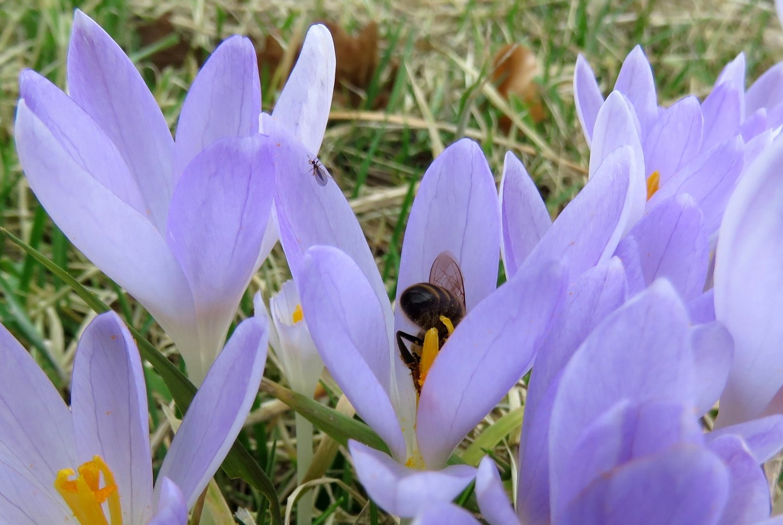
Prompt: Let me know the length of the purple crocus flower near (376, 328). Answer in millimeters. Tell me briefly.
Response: About 40 mm, I think.

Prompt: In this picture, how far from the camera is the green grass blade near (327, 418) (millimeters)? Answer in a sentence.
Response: It's about 121 mm away.

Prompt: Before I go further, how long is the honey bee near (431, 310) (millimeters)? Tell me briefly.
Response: Best guess, 15 mm.

